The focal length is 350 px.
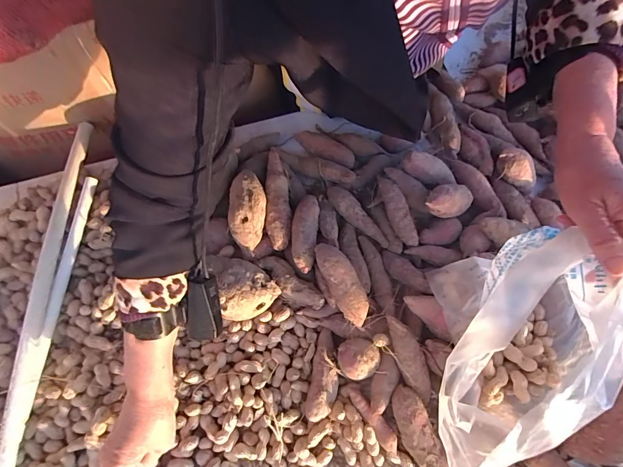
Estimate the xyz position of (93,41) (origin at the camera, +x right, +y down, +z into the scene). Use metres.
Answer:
(-0.294, -0.262, 0.516)

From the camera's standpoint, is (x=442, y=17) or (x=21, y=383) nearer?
(x=442, y=17)

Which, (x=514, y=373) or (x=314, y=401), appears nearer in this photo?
(x=514, y=373)

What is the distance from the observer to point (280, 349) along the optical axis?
52.1cm

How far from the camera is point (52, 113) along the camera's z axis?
589mm

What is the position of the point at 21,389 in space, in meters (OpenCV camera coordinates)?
(-0.358, 0.196, 0.483)

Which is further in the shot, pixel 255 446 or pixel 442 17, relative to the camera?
pixel 255 446

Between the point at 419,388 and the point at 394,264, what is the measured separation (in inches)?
6.89

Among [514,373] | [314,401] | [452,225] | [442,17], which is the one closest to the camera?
[442,17]

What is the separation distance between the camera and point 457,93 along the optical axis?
1.982ft

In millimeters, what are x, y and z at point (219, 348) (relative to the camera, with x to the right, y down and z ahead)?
(-127, 165, 520)

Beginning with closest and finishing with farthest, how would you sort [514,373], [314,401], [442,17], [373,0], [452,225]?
[373,0], [442,17], [514,373], [314,401], [452,225]

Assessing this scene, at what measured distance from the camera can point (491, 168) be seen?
555 millimetres

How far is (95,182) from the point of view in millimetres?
587

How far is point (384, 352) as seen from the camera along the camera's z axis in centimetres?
48.3

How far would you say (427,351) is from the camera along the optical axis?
47.9cm

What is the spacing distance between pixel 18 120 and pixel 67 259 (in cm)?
23.5

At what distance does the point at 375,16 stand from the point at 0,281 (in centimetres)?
63.8

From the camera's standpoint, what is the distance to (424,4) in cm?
28.2

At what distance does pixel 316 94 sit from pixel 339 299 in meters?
0.271

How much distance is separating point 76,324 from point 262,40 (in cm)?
49.7

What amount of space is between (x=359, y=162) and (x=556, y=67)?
0.333 meters

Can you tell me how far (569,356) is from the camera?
403mm
